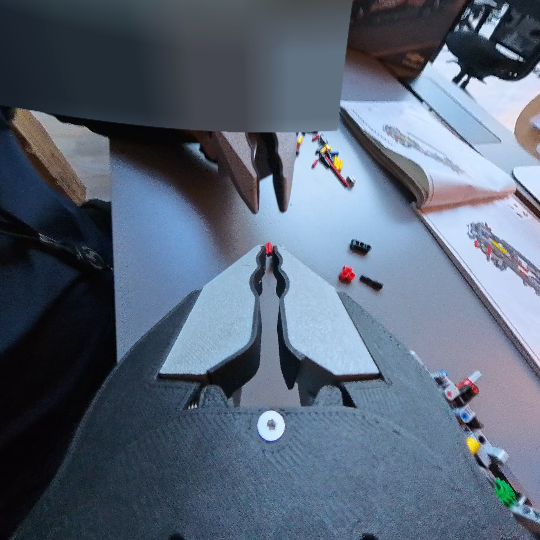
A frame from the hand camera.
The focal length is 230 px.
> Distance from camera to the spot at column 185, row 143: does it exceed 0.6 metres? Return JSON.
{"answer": false}
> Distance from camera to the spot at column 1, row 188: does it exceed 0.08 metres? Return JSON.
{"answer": true}
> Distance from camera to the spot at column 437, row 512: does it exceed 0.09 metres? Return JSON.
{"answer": false}
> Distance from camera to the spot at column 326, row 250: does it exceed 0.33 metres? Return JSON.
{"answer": false}
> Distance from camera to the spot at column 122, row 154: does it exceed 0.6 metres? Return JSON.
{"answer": false}
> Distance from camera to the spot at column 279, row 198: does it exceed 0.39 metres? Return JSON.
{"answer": false}
